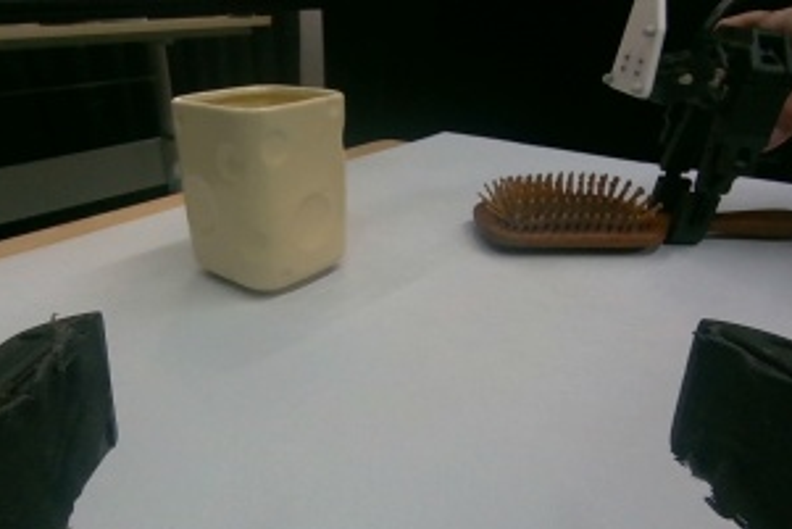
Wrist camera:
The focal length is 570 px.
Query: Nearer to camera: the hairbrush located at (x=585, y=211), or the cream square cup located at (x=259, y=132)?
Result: Looking at the hairbrush located at (x=585, y=211) and the cream square cup located at (x=259, y=132), the camera sits closer to the cream square cup.
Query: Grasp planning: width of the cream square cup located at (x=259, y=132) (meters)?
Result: The cream square cup located at (x=259, y=132) measures 0.095 meters across.
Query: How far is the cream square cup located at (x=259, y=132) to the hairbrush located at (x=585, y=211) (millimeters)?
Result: The hairbrush located at (x=585, y=211) lies at a distance from the cream square cup located at (x=259, y=132) of about 238 millimeters.
